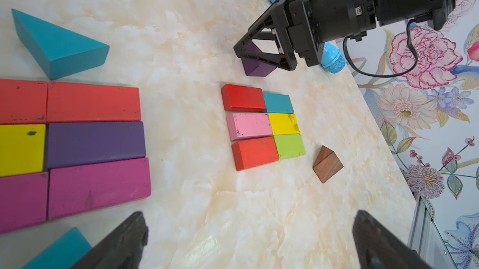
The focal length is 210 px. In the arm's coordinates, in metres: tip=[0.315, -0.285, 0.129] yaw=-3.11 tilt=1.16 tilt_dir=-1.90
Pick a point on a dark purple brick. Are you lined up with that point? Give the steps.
Dark purple brick: at (80, 143)
Where the gripper would land, going straight down: (159, 233)
Error right in the picture ≈ -0.072 m
Error up in the picture ≈ 0.050 m
Picture right, in the arm's axes = (cos(yaw), sin(yaw)) = (cos(-3.11), sin(-3.11)) = (-1.000, -0.032)
Picture up, in the arm's axes = (-sin(yaw), cos(yaw)) = (0.032, -1.000)
Move = error right · picture right + error up · picture up = -0.072 · (-1.000, -0.032) + 0.050 · (0.032, -1.000) = (0.074, -0.048) m
New position = tip + move = (0.315, -0.285) + (0.074, -0.048) = (0.389, -0.333) m
Length of the move = √(0.074² + (-0.048)²) = 0.088 m
Lined up (within 0.02 m)? 0.088 ≥ 0.02, so no
